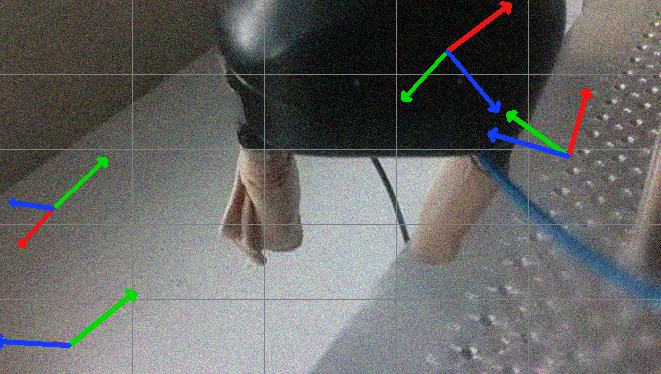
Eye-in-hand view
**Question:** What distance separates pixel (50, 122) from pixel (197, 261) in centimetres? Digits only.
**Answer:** 117

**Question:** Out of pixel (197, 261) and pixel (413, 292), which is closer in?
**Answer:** pixel (413, 292)

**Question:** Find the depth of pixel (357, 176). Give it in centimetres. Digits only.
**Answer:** 145

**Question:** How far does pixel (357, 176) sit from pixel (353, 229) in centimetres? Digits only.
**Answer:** 22

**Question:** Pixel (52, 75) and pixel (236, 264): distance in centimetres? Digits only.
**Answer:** 133

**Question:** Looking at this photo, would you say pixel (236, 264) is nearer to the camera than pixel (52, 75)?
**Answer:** yes

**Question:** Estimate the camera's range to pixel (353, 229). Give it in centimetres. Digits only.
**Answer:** 129

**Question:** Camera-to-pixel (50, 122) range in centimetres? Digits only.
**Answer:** 202

